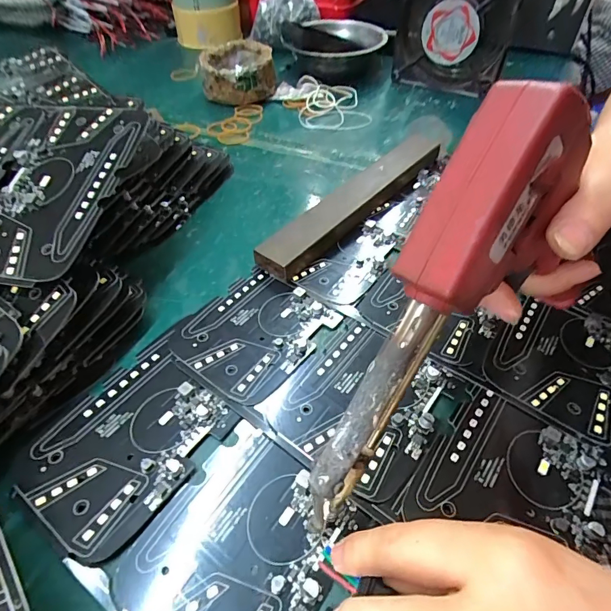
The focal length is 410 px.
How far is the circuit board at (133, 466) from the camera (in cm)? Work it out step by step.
Edges: (50, 535), (203, 387)
Actual size: about 10.8 cm
Size in pixels = sqrt((203 - 50)^2 + (535 - 387)^2) = 213 px
Distance from the camera = focal length * actual size / size in pixels = 410 * 10.8 / 213 = 20.8 cm
